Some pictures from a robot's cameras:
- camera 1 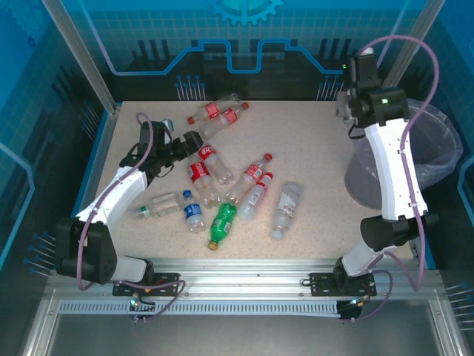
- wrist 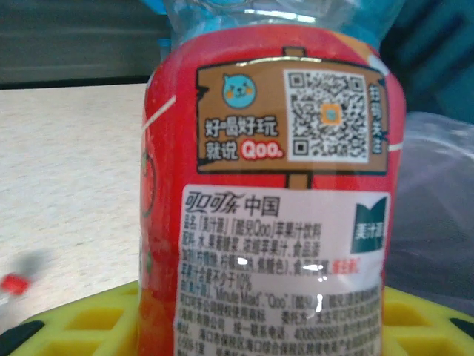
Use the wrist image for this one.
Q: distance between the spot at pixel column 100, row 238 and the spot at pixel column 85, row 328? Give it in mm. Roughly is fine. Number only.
406
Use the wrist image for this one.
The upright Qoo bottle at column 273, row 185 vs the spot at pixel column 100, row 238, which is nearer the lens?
upright Qoo bottle at column 273, row 185
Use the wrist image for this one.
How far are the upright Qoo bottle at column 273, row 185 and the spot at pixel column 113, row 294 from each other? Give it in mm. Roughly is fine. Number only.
53
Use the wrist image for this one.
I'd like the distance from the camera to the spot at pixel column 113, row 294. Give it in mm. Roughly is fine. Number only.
75
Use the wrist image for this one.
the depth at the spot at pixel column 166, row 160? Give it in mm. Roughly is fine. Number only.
61
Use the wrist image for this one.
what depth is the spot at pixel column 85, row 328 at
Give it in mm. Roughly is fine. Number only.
68
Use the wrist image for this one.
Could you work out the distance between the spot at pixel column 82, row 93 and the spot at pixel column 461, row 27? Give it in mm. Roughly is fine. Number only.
558
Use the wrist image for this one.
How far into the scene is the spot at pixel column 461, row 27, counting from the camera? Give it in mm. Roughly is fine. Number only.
315
